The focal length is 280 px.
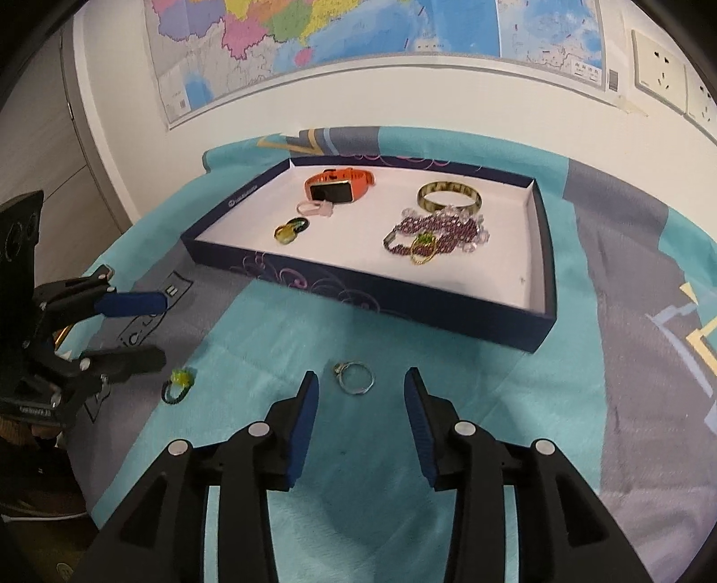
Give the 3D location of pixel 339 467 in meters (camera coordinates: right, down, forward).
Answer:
(-0.009, 0.071, 0.110)

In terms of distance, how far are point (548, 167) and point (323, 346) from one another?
32.5 cm

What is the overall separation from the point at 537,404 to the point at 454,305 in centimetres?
6.8

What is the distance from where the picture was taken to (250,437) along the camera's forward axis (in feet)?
0.23

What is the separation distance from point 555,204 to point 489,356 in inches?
8.17

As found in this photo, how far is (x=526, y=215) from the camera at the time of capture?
0.22m

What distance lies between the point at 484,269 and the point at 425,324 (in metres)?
0.07

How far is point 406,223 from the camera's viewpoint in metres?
0.20

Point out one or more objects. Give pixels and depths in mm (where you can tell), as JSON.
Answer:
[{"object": "gold bangle", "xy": [449, 197]}, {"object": "map", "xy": [358, 40]}, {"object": "green-topped black ring", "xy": [179, 384]}, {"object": "dark blue tray", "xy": [403, 305], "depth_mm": 149}, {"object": "orange watch", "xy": [339, 186], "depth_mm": 243}, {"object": "small ring", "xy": [291, 231]}]

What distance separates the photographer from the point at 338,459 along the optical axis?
0.11 m

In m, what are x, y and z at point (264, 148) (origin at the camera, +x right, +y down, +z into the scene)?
(-0.173, -0.293, 0.415)

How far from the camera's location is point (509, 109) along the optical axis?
0.23 m

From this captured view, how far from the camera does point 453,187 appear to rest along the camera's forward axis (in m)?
0.25

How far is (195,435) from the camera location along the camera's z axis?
124mm

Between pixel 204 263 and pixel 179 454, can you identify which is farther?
pixel 204 263

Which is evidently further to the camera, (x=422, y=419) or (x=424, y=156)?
(x=424, y=156)

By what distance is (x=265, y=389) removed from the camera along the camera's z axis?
14.1cm

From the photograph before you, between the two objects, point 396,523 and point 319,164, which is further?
point 319,164
